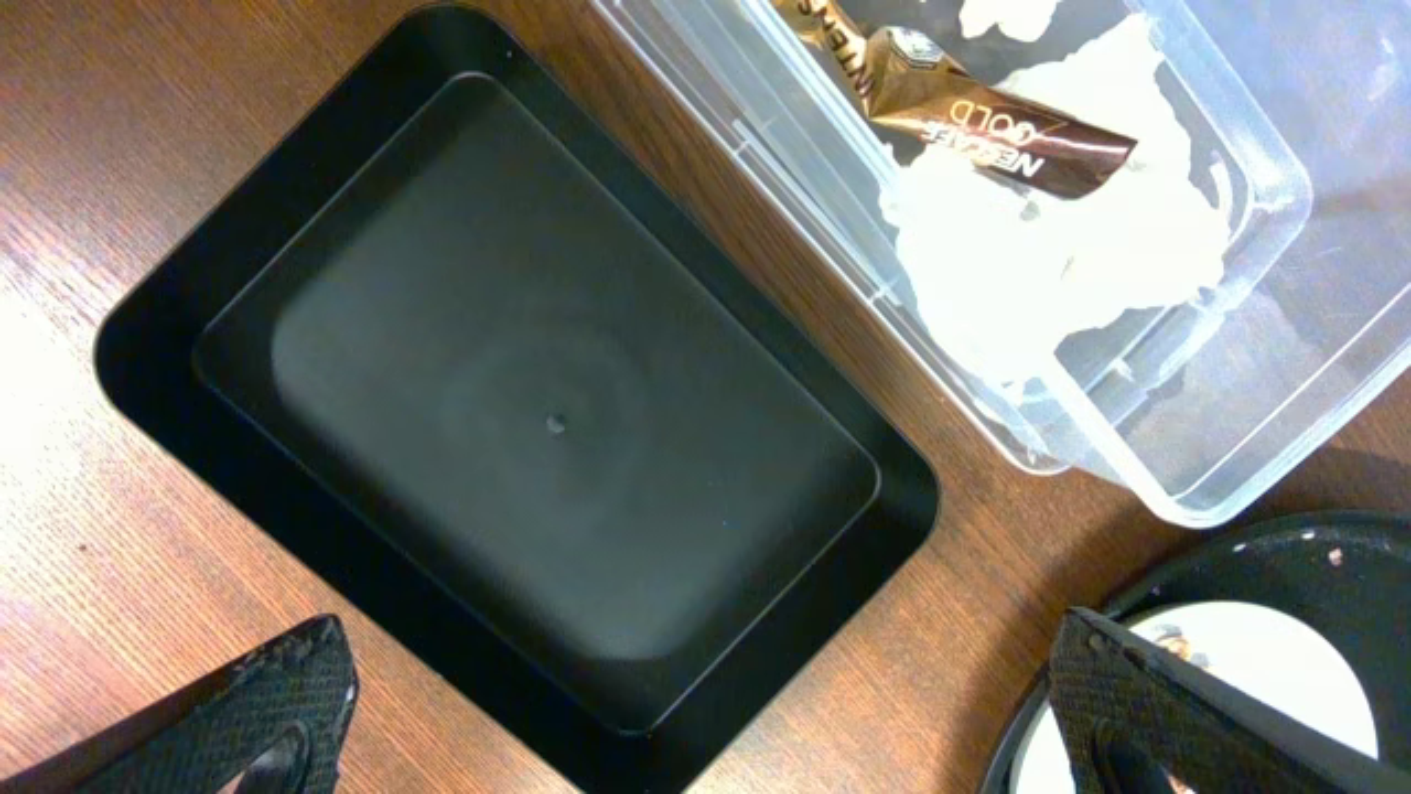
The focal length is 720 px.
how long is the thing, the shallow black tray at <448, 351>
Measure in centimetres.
27.6

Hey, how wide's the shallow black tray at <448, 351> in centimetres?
19.3

